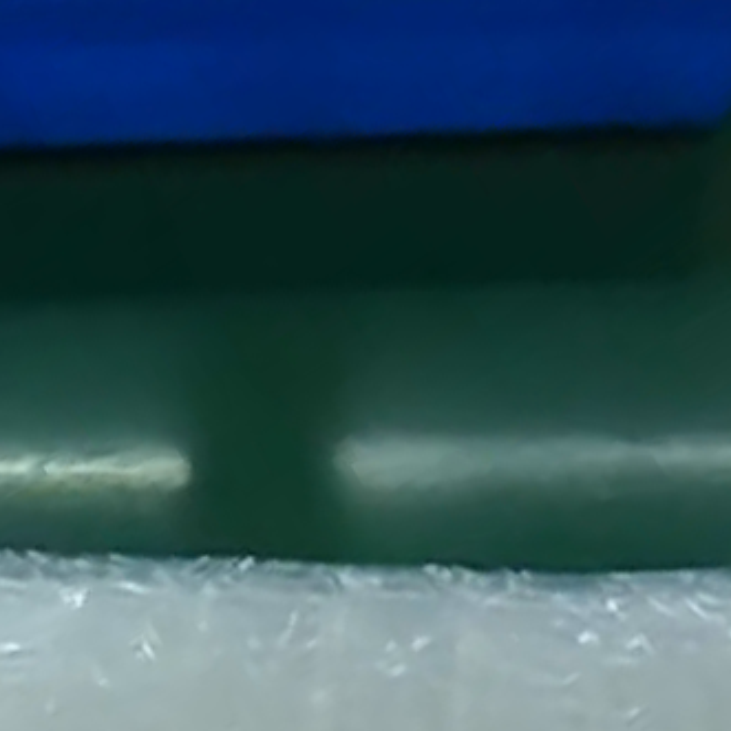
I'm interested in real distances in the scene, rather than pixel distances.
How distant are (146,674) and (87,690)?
1.9 centimetres

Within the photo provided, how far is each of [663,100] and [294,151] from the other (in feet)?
0.549

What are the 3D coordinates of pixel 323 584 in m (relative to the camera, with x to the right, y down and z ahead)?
(-0.014, 0.070, 0.447)

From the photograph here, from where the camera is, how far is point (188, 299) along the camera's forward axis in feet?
2.392

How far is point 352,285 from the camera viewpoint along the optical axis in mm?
733

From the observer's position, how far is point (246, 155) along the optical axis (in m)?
0.668

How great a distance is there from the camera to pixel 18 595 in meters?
0.442

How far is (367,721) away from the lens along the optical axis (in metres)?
0.410

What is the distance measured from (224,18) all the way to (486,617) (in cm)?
29.5

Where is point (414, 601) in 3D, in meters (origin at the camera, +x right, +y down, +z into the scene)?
(0.015, 0.074, 0.440)

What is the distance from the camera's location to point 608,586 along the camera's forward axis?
1.512 ft

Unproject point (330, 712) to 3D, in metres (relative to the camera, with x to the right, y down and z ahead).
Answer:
(-0.011, 0.103, 0.412)

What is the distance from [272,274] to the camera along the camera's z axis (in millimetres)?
725

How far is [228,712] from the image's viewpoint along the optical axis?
1.351ft

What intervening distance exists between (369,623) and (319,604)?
1.8cm

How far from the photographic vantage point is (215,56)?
2.025ft

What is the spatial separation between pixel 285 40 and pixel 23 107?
11.8 centimetres
